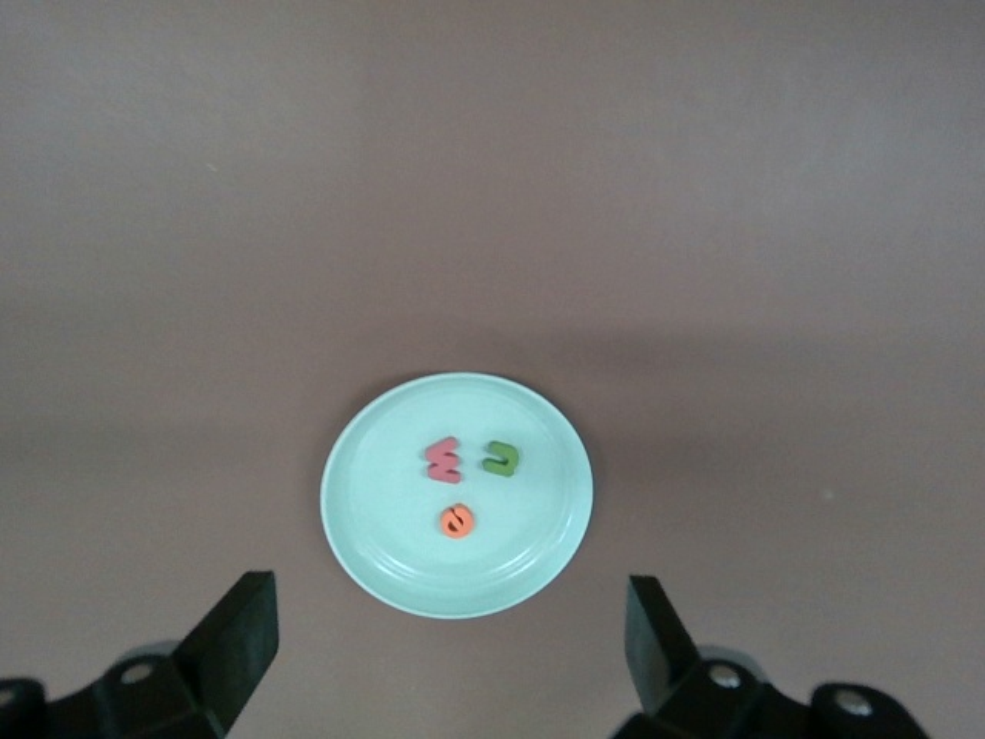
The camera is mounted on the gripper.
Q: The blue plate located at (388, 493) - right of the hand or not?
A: No
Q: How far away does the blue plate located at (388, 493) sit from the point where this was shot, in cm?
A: It's 44.4 centimeters away.
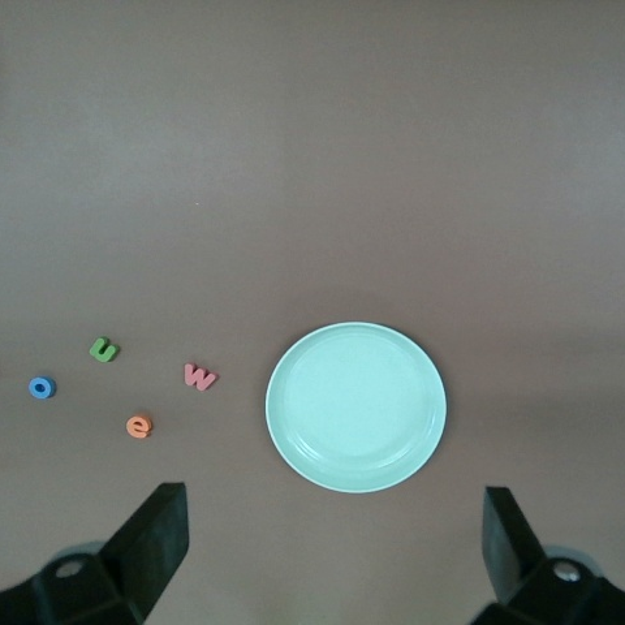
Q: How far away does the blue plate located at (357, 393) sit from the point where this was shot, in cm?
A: It's 57.2 centimeters away.
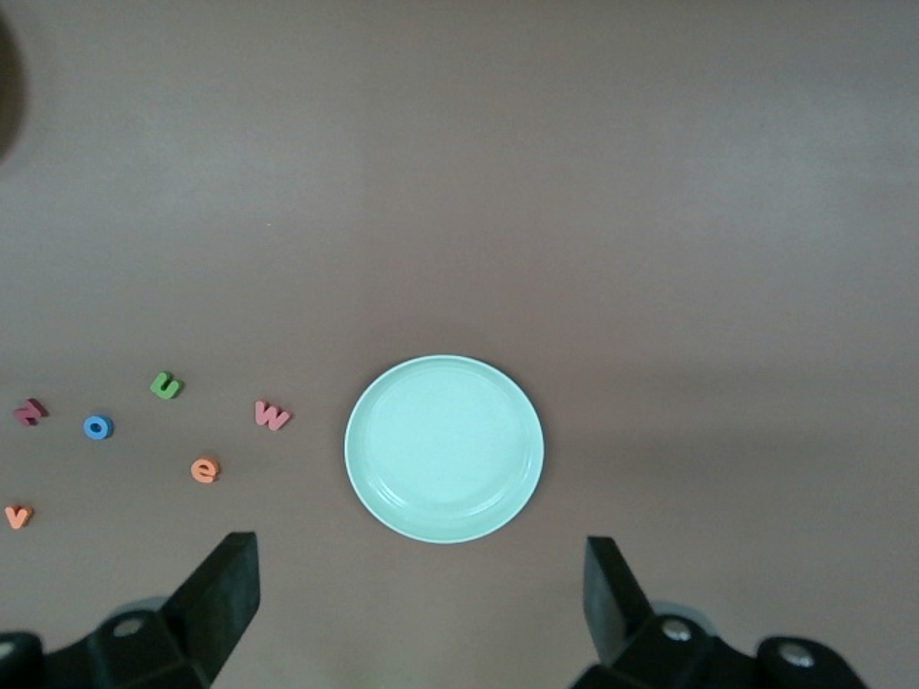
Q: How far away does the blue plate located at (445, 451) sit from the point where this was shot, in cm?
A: It's 57.6 centimeters away.
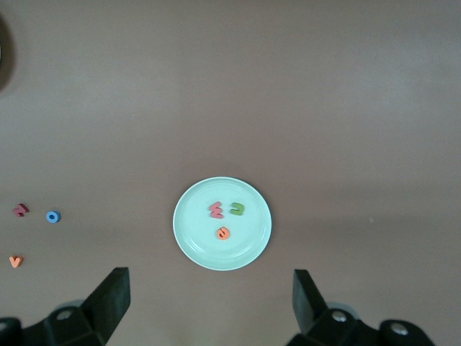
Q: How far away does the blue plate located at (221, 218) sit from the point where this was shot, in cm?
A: It's 57.9 centimeters away.
